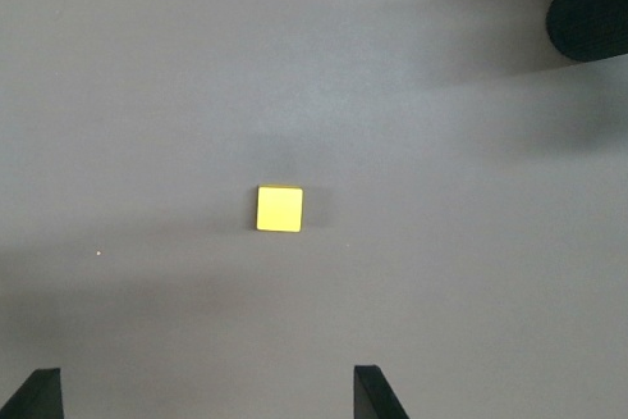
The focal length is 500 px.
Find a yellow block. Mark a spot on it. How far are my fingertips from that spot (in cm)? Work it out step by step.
Where the fingertips would meet: at (208, 376), depth ≈ 16.4 cm
Yellow block: at (280, 209), depth ≈ 56.3 cm
Forward = object depth - fingertip depth = 56.3 - 16.4 = 39.9 cm
Right of the fingertips ≈ 5.6 cm
Down from the fingertips ≈ -4.4 cm
Distance = sqrt(forward^2 + right^2 + down^2) = sqrt(39.9^2 + 5.6^2 + (-4.4)^2) = 40.5 cm
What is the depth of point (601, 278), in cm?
60.5
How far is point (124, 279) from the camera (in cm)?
62.9
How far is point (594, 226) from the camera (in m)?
0.599
